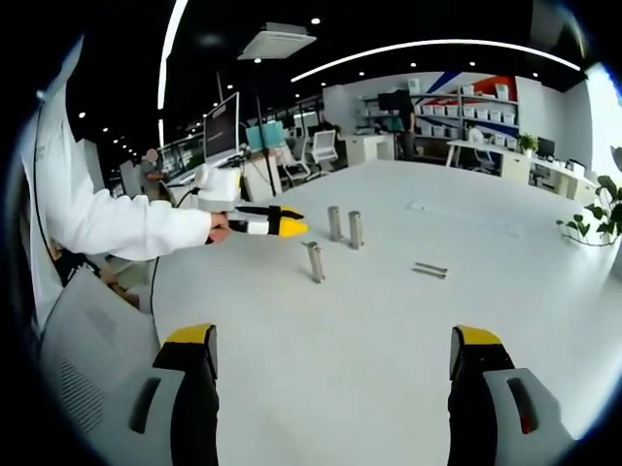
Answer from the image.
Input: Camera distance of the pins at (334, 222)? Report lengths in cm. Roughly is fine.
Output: around 37 centimeters
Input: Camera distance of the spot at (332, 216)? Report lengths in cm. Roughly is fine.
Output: around 36 centimeters
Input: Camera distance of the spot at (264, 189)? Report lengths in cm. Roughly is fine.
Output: around 217 centimeters
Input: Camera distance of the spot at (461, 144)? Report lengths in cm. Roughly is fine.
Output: around 229 centimeters
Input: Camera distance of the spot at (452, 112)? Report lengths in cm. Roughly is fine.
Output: around 368 centimeters
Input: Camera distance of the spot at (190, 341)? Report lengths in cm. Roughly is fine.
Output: around 7 centimeters
